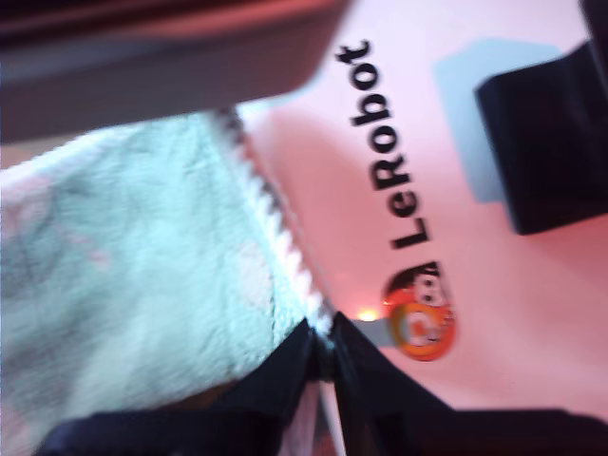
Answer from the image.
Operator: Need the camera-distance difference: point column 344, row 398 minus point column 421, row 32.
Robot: -12.0 cm.
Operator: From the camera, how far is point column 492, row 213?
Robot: 22.3 cm.
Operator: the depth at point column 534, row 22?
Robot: 22.9 cm.
